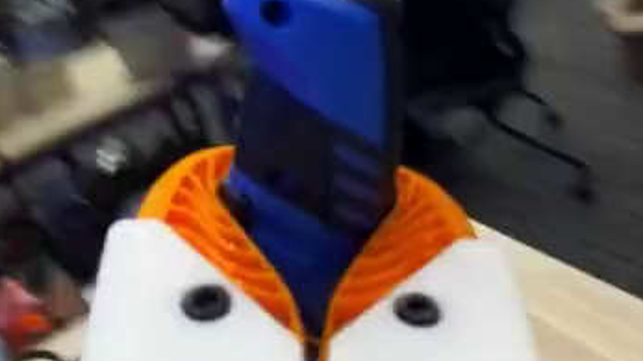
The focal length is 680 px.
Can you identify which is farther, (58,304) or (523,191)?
(523,191)

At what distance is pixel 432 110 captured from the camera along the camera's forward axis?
2542 millimetres

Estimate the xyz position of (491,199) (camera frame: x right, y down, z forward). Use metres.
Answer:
(0.648, 0.067, 2.628)

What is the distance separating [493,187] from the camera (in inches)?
106.14

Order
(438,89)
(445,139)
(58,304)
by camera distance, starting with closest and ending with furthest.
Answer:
(58,304) → (438,89) → (445,139)

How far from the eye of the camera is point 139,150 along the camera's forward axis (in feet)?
9.106

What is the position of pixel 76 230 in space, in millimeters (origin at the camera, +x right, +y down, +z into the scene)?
(-885, 179, 2448)

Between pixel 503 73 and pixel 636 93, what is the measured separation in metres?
0.917

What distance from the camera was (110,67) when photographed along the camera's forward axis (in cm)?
251.3

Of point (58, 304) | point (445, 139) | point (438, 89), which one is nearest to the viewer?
point (58, 304)

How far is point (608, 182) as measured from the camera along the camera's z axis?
255.7cm

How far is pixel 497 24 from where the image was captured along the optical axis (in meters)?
2.424

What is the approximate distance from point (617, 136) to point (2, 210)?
2.341m

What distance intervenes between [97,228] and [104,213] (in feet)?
0.204

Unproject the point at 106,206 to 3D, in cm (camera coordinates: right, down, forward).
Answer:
(-78.9, 9.4, 248.0)

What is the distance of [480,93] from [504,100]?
22.3 cm

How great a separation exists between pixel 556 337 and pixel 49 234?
2092mm

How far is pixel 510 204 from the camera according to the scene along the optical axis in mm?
2577

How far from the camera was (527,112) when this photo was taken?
318.6cm

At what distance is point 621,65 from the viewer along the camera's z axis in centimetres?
332.6

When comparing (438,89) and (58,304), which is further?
(438,89)

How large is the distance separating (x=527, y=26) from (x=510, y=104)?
102.1 centimetres
